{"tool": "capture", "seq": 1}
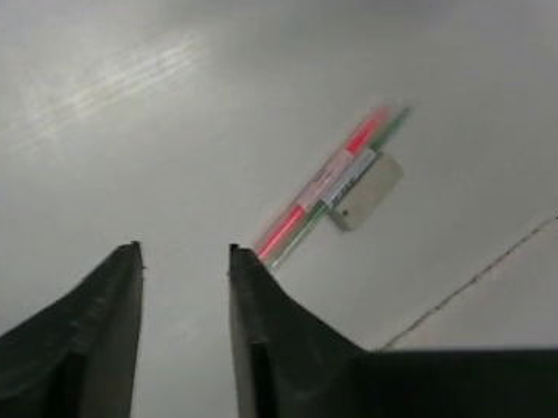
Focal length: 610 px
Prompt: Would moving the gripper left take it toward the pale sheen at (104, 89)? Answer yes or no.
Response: yes

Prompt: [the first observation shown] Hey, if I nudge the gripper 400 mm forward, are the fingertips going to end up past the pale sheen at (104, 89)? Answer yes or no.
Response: yes

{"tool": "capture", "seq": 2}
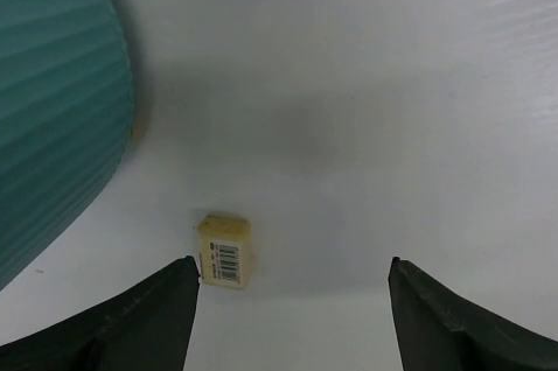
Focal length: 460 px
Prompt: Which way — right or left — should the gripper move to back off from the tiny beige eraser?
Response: right

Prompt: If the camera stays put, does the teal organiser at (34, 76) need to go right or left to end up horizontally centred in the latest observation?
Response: right

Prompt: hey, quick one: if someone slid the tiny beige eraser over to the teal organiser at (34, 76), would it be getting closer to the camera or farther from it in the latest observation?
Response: closer

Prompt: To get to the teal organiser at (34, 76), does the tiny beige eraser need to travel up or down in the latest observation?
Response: up

